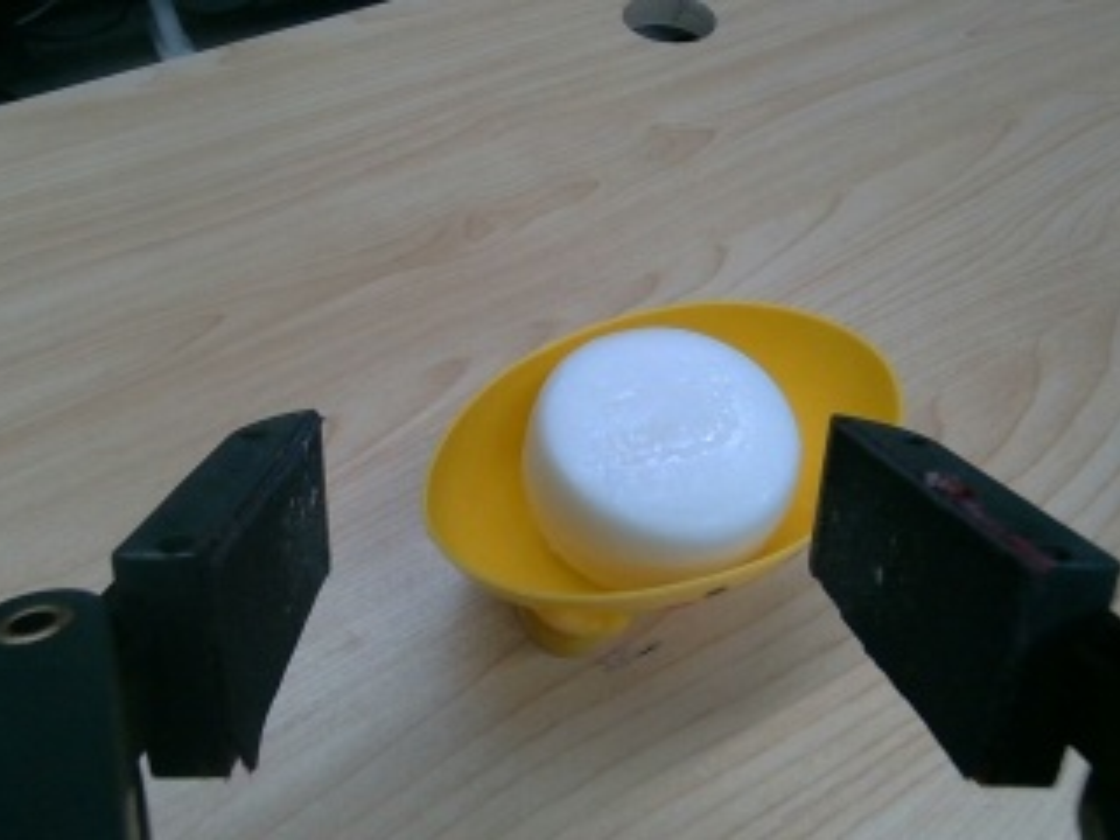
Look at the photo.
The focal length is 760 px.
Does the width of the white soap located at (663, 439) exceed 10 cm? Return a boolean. False
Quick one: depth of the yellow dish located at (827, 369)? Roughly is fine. 8 in.
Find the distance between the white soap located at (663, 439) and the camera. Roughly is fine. 7 in.
